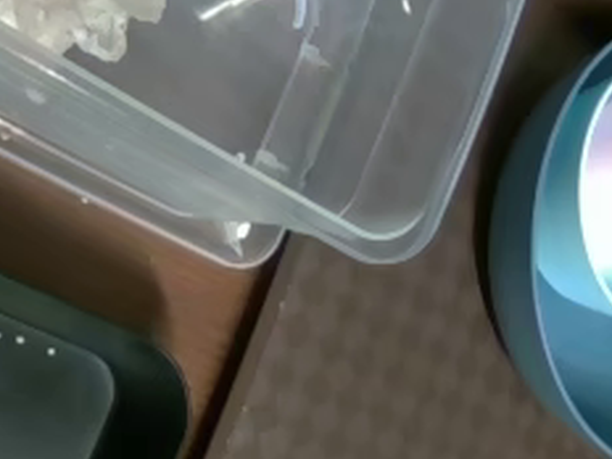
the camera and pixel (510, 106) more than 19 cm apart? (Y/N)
Y
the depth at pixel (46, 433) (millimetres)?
Its depth is about 280 mm.
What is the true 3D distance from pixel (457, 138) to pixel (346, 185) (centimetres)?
About 4.2 cm apart.
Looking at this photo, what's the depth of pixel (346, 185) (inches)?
About 10.7 in from the camera.
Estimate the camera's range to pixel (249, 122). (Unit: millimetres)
It's about 322 mm away.
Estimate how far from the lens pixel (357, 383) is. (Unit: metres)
Roughly 0.351 m.
